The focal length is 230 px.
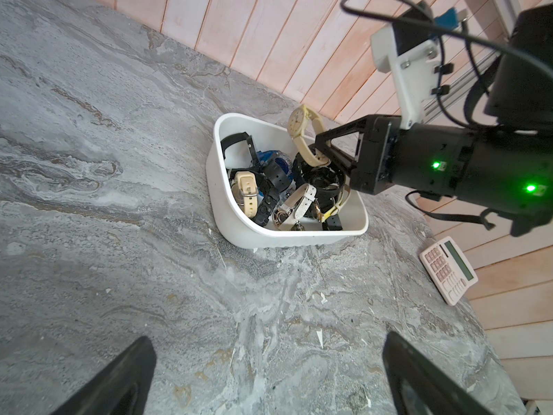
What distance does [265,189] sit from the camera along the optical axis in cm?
29.6

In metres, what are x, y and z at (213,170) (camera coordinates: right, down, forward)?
(-0.073, -0.039, 0.268)

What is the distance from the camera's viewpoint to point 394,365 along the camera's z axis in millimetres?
87

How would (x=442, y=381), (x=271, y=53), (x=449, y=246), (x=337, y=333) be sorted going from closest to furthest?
(x=442, y=381), (x=337, y=333), (x=271, y=53), (x=449, y=246)

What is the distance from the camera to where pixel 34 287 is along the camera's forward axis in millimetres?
163

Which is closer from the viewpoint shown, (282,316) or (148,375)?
(148,375)

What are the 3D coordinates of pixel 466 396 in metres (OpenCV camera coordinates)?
(0.052, 0.048, 0.064)

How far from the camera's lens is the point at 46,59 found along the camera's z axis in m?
0.25

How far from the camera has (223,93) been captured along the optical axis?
1.348 feet

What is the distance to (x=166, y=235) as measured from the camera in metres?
0.24

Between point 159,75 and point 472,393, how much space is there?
2.343 feet

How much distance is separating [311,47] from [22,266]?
57.0 cm

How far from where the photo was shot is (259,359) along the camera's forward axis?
0.761 feet

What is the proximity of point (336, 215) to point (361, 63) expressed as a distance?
1.377 ft

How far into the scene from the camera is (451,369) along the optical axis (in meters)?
0.41

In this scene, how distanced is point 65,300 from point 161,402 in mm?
103

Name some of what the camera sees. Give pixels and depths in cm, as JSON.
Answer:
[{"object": "pink calculator", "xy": [449, 269], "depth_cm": 55.3}, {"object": "storage box", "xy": [247, 233], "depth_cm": 23.6}, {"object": "cream watch", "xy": [298, 120], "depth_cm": 26.8}, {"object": "tabletop", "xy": [86, 233], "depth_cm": 19.8}]

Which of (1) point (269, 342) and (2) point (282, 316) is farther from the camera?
(2) point (282, 316)
